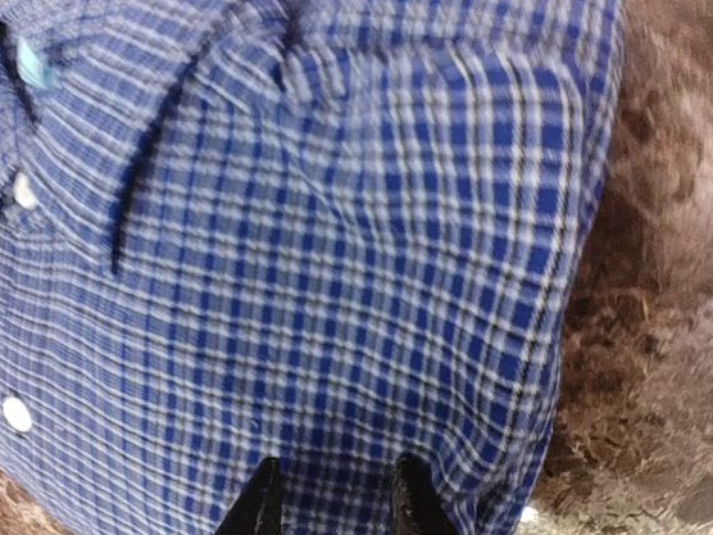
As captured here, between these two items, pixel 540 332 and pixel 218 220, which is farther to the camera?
pixel 218 220

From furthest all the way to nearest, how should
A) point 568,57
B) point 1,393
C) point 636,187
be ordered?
point 1,393 > point 636,187 > point 568,57

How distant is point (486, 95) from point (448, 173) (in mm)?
16

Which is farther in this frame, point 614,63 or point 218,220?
point 218,220

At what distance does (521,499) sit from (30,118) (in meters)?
0.185

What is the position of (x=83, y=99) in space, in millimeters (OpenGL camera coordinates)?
(-70, 43, -93)

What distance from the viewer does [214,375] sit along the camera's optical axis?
98mm

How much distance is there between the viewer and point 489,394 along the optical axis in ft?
0.259

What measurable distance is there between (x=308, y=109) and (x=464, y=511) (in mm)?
92

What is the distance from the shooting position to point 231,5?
87 mm

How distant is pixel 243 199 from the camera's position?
0.094 m

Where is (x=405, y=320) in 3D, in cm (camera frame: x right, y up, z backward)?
(1.0, -1.1, -9.0)

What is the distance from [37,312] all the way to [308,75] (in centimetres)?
10.8

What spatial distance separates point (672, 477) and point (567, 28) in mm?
116

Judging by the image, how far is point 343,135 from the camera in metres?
0.085

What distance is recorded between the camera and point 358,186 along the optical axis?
0.087 metres

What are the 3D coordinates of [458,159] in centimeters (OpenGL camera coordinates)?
(1.8, 1.9, -7.6)

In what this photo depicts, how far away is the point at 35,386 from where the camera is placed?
11.1 centimetres

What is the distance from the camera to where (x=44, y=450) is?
11.1cm

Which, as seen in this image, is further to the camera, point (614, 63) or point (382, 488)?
point (382, 488)

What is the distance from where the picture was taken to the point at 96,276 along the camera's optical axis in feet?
0.339

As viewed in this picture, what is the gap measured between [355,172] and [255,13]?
0.150 ft

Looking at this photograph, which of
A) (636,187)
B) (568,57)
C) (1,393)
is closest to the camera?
(568,57)
